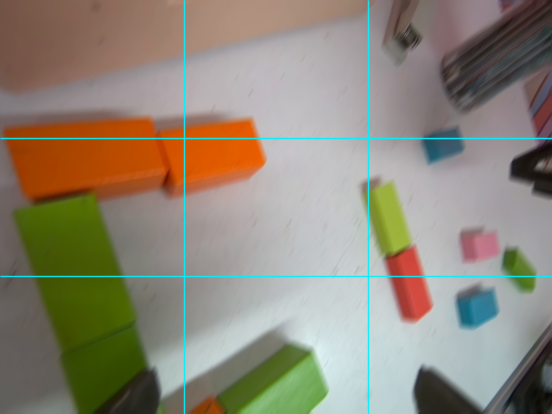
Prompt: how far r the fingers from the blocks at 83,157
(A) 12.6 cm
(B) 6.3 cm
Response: A

